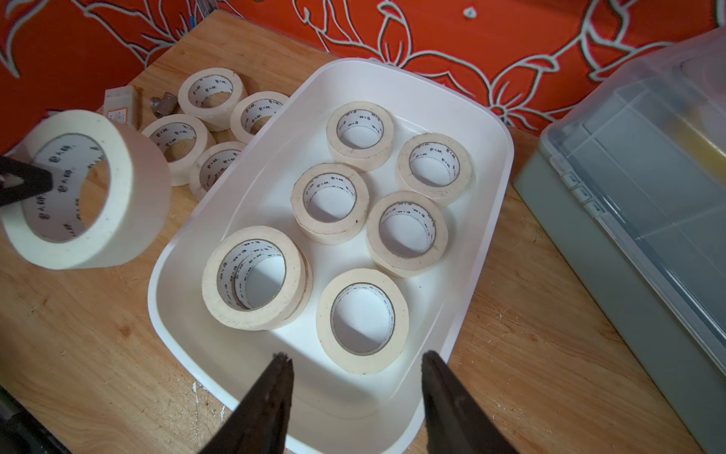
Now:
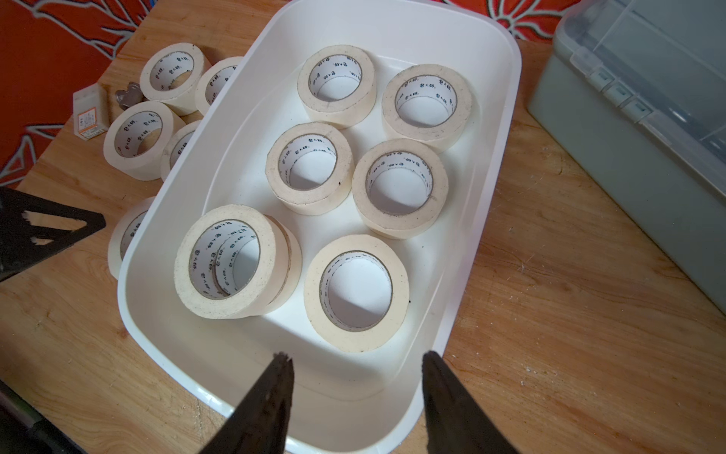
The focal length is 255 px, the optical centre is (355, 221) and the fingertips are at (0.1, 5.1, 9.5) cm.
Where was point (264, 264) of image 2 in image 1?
[288, 284]
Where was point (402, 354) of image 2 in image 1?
[398, 380]
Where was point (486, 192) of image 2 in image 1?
[482, 251]
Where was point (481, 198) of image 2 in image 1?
[477, 255]
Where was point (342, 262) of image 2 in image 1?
[349, 291]
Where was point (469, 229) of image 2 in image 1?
[467, 279]
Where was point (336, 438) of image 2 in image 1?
[340, 450]
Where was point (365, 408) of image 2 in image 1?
[361, 427]
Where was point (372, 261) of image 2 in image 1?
[376, 293]
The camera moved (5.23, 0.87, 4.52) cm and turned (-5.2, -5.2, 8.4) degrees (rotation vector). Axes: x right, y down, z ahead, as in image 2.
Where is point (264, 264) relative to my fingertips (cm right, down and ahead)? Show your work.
In image 1: (288, 284)
Lens distortion: small
Without the rotation = (288, 284) rotated by (5.2, 5.2, -8.4) degrees = (321, 266)
Parallax in x = 321 − 264 = 57 px
Pixels from centre = 321 − 355 = -34 px
Depth = (focal length × move right − pixels from centre × move ahead) / parallax = (255 × 5.23 − (-34) × 4.52) / 57 = (1333.65 − (-153.68)) / 57 = 1487.33 / 57 = 26.1 cm
Right of the camera ≈ -9.3 cm
Down from the camera ≈ 4.1 cm
Offset = (right, down, depth) − fingertips = (-9.3, 4.1, 26.1) − (0.1, 5.1, 9.5) = (-9.4, -1.0, 16.6) cm
If I closed now, would that point be between the fingertips? no
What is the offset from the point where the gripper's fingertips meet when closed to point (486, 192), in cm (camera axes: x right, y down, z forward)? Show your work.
In image 1: (482, 251)
Lens distortion: small
Without the rotation = (482, 251) rotated by (5.2, 5.2, -8.4) degrees = (513, 207)
Parallax in x = 513 − 486 = 27 px
Pixels from centre = 513 − 355 = 158 px
Depth = (focal length × move right − pixels from centre × move ahead) / parallax = (255 × 5.23 − 158 × 4.52) / 27 = (1333.65 − 714.16) / 27 = 619.49 / 27 = 22.9 cm
Right of the camera ≈ 11.9 cm
Down from the camera ≈ -2.4 cm
Offset = (right, down, depth) − fingertips = (11.9, -2.4, 22.9) − (0.1, 5.1, 9.5) = (11.8, -7.5, 13.4) cm
If I closed now, would that point be between the fingertips? no
